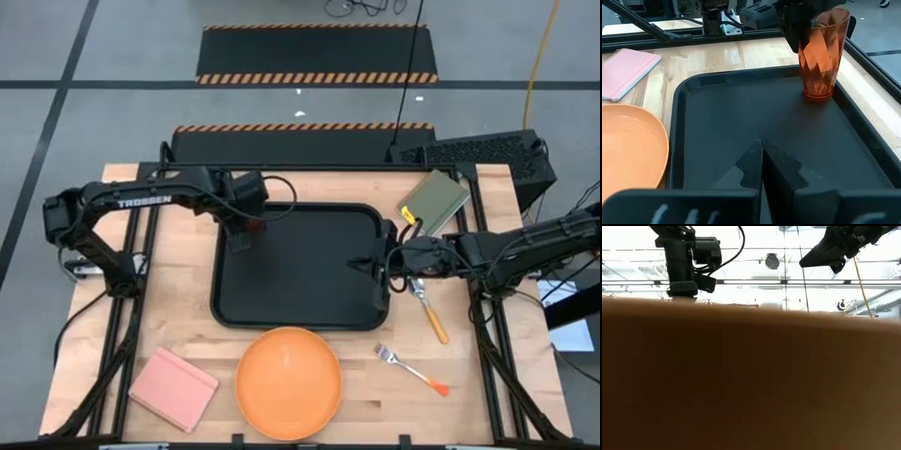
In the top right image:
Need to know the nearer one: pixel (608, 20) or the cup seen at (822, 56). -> Looks like the cup seen at (822, 56).
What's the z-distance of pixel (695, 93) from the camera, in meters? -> It's roughly 0.432 m from the lens.
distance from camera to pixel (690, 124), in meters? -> The camera is 0.375 m from pixel (690, 124).
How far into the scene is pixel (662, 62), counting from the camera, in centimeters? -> The depth is 50.7 cm.
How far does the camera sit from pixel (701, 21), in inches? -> Somewhere near 25.0 in.
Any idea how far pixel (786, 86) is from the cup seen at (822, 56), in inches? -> approx 4.6 in
